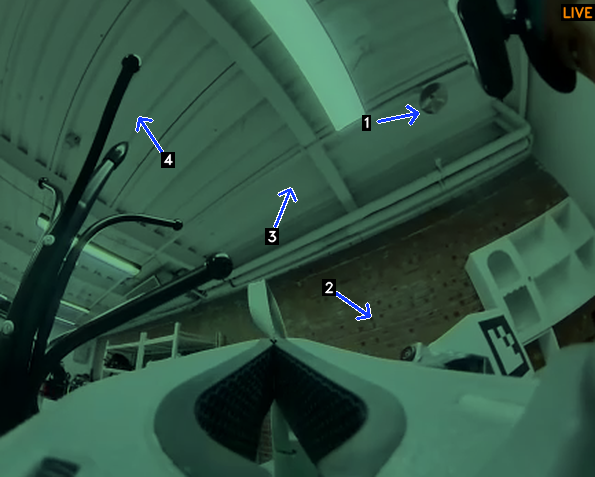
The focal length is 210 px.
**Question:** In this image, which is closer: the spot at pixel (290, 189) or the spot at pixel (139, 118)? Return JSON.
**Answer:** {"answer": "spot at pixel (139, 118)"}

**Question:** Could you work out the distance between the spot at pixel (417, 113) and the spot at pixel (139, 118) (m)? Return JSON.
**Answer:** {"answer_m": 2.09}

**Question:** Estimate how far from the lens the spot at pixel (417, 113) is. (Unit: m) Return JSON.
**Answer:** {"answer_m": 1.42}

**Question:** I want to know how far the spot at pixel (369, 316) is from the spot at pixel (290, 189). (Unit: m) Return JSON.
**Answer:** {"answer_m": 1.32}

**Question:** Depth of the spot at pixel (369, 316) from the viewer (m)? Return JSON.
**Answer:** {"answer_m": 1.70}

